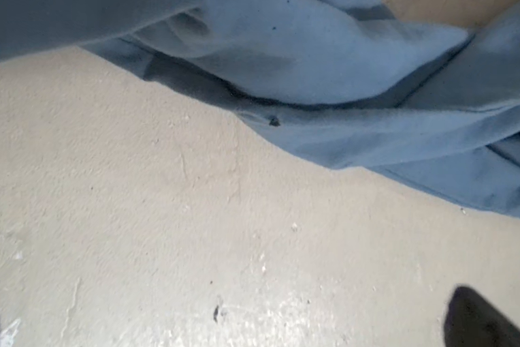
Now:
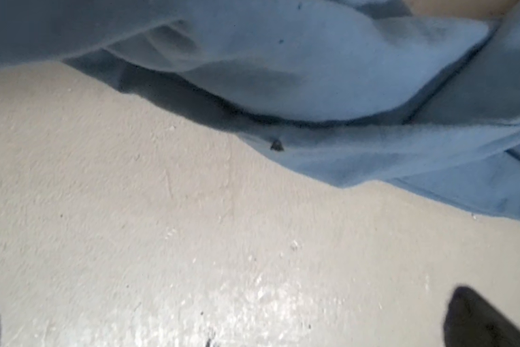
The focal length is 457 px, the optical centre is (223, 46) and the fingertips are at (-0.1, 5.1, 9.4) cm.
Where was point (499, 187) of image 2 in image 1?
[485, 182]
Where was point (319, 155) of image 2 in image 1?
[312, 135]
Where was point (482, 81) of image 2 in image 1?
[458, 78]
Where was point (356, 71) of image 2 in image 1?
[339, 58]
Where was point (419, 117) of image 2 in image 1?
[401, 106]
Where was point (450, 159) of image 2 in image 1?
[432, 148]
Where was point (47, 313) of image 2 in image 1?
[78, 272]
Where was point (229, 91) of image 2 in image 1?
[234, 75]
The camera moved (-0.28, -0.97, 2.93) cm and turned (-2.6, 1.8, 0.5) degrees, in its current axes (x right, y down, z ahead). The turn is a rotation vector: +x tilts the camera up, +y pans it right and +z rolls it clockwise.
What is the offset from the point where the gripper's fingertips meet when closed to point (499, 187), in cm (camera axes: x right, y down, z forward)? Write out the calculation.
In image 1: (485, 182)
Lens distortion: small
Without the rotation = (485, 182) rotated by (2.6, -1.8, -0.5) degrees = (464, 155)
Shift in x = 464 - 499 = -35 px
Pixels from centre = 464 - 223 = 241 px
Depth = (focal length * move right - pixels from centre * move ahead) / shift = (457 * (-0.28) - 241 * 2.93) / (-35) = (-127.96 - 706.13) / (-35) = -834.09 / (-35) = 23.8 cm
Right of the camera ≈ 14.5 cm
Down from the camera ≈ 6.9 cm
From the fingertips = (right, down, depth) - fingertips = (14.5, 6.9, 23.8) - (-0.1, 5.1, 9.4) = (14.6, 1.8, 14.4) cm
Is that point where the fingertips would close? no
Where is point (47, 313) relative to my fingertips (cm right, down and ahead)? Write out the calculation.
In image 1: (78, 272)
Lens distortion: small
Without the rotation = (78, 272) rotated by (2.6, -1.8, -0.5) degrees = (67, 250)
Shift in y = 250 - 313 = -63 px
Pixels from centre = 250 - 46 = 204 px
Depth = (focal length * move down - pixels from centre * move ahead) / shift = (457 * (-0.97) - 204 * 2.93) / (-63) = (-443.29 - 597.72) / (-63) = -1041.01 / (-63) = 16.5 cm
Right of the camera ≈ -6.3 cm
Down from the camera ≈ 9.0 cm
From the fingertips = (right, down, depth) - fingertips = (-6.3, 9.0, 16.5) - (-0.1, 5.1, 9.4) = (-6.2, 3.9, 7.1) cm
Is that point where the fingertips would close? no
